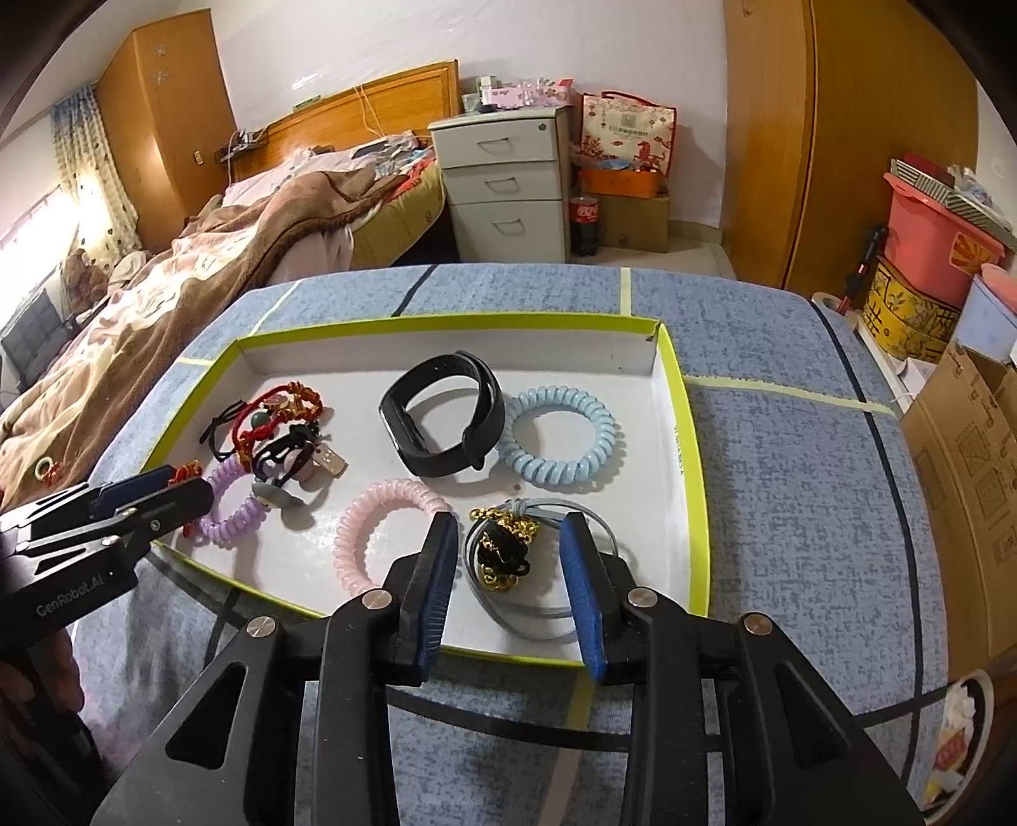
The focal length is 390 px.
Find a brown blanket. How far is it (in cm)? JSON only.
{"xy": [227, 253], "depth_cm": 79.1}
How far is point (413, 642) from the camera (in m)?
0.07
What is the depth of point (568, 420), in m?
0.18
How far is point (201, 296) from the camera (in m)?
0.56
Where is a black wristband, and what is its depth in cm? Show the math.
Position in the image: (482, 434)
Edge pixels: (392, 441), (501, 394)
Size in the image = sqrt((501 - 392)^2 + (441 - 394)^2) = 119 px
Physical size ≈ 5.0 cm
Distance = focal length * physical size / size in the image = 390 * 5.0 / 119 = 16.4 cm
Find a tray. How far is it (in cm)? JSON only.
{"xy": [648, 492], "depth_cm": 15.1}
